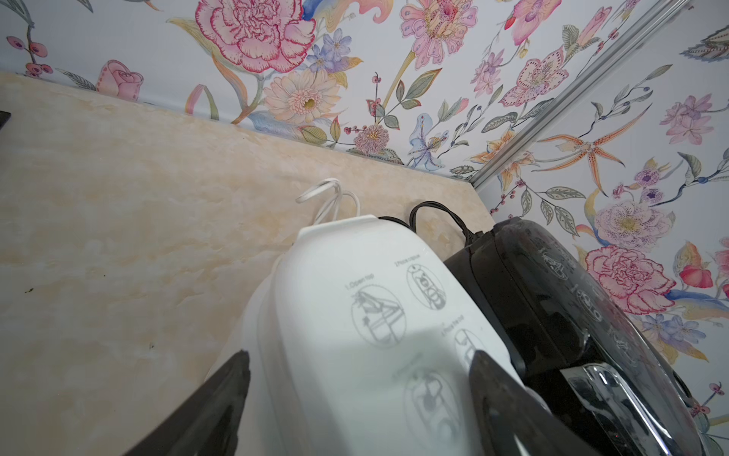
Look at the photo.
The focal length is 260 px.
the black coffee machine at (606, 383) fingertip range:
17.7 cm
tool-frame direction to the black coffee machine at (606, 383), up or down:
down
